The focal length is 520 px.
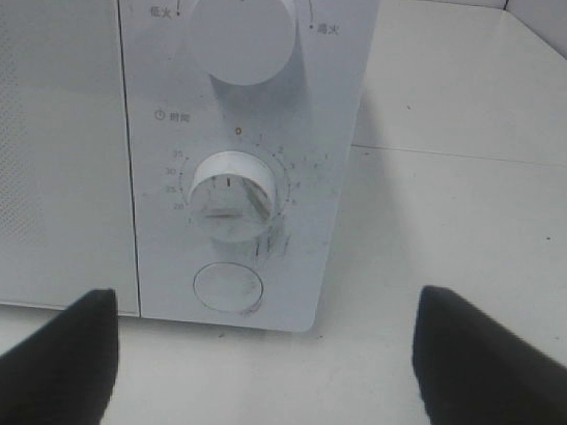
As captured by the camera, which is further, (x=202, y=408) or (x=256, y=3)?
(x=202, y=408)

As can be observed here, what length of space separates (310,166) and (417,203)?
23.5 centimetres

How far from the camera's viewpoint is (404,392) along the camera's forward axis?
284mm

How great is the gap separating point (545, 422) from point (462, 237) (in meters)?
0.344

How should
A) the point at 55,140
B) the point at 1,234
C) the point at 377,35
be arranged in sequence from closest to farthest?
the point at 55,140
the point at 1,234
the point at 377,35

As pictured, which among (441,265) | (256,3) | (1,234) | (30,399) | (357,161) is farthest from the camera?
(357,161)

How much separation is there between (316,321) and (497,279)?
0.140 m

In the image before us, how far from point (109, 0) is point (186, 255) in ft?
0.398

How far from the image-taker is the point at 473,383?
0.096m

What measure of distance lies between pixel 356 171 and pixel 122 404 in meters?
0.283

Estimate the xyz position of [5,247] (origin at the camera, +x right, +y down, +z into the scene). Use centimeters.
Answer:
(-13.7, 1.7, 25.5)

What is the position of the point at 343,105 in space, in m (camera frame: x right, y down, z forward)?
(0.024, -0.043, 0.204)

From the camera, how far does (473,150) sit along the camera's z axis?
520 millimetres

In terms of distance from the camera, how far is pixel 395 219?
0.413 m

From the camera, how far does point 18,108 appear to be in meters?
0.210

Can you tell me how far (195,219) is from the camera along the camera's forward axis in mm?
218

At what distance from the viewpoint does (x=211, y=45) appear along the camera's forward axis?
17.4 centimetres

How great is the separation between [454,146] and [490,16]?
57.1 centimetres

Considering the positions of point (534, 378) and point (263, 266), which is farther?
point (263, 266)

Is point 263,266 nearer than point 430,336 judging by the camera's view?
No

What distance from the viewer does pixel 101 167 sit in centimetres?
22.5

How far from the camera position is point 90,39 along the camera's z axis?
191 millimetres

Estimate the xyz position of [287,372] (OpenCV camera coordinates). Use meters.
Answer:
(0.002, 0.086, 0.285)
